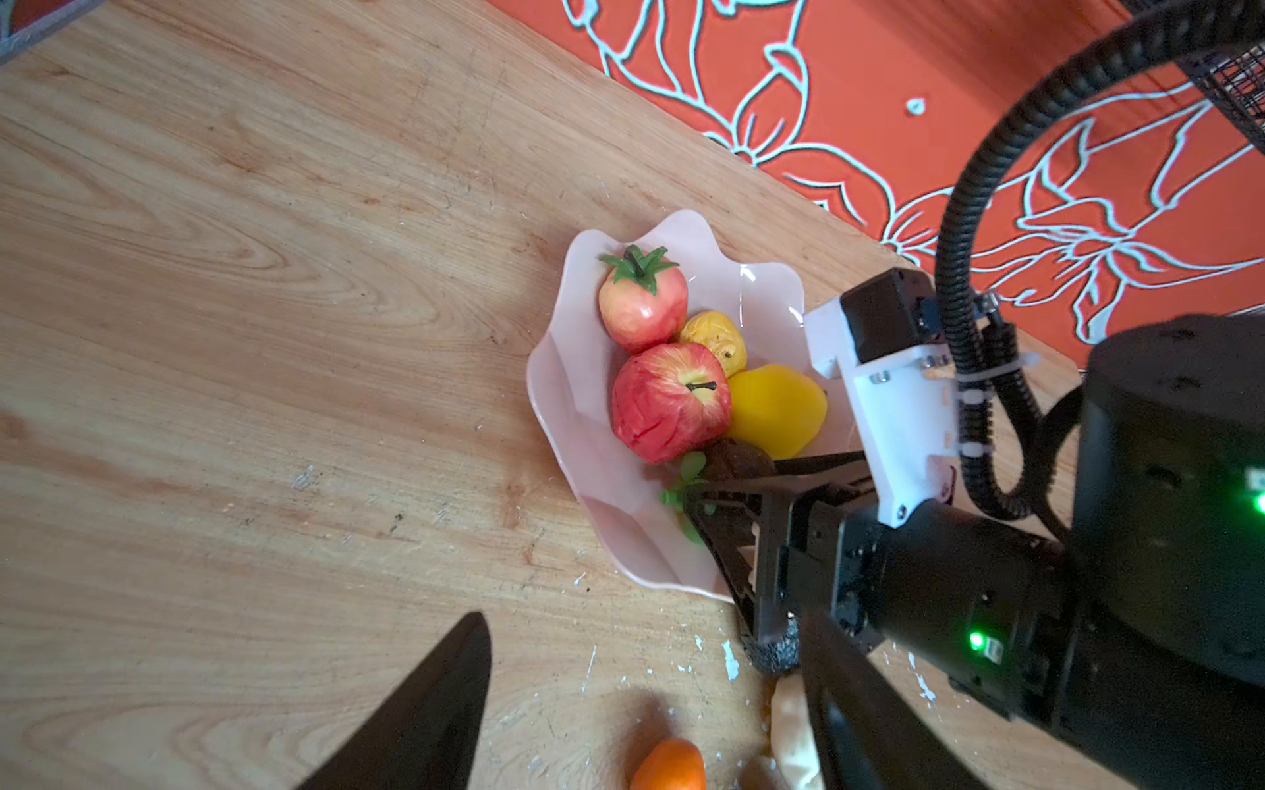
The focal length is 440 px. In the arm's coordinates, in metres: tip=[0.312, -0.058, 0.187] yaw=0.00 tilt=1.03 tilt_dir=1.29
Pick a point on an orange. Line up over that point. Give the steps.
Orange: at (670, 765)
Where the gripper would land: (497, 637)
Offset right in the image ≈ 0.085 m
Offset up in the image ≈ -0.051 m
Image right, in the arm's axes = (cos(yaw), sin(yaw)) = (cos(0.00), sin(0.00)) = (1.000, 0.000)
Image up, in the arm's axes = (-sin(yaw), cos(yaw)) = (0.000, 1.000)
Move = offset right · image right + offset up · image up = 0.085 · (1.000, 0.000) + (-0.051) · (0.000, 1.000) = (0.085, -0.051) m
Goal = tip + move = (0.312, -0.058) + (0.085, -0.051) = (0.397, -0.109) m
Distance to move = √(0.085² + (-0.051)²) = 0.099 m
Lined up already (within 0.02 m)? 0.099 ≥ 0.02, so no
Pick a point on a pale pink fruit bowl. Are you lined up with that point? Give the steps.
Pale pink fruit bowl: at (581, 383)
Where the gripper would land: (497, 637)
Offset right in the image ≈ 0.025 m
Offset up in the image ≈ 0.130 m
Image right, in the arm's axes = (cos(yaw), sin(yaw)) = (cos(0.00), sin(0.00)) = (1.000, 0.000)
Image up, in the arm's axes = (-sin(yaw), cos(yaw)) = (0.000, 1.000)
Move = offset right · image right + offset up · image up = 0.025 · (1.000, 0.000) + 0.130 · (0.000, 1.000) = (0.025, 0.130) m
Goal = tip + move = (0.312, -0.058) + (0.025, 0.130) = (0.337, 0.072) m
Distance to move = √(0.025² + 0.130²) = 0.132 m
Lined up (within 0.02 m)? 0.132 ≥ 0.02, so no
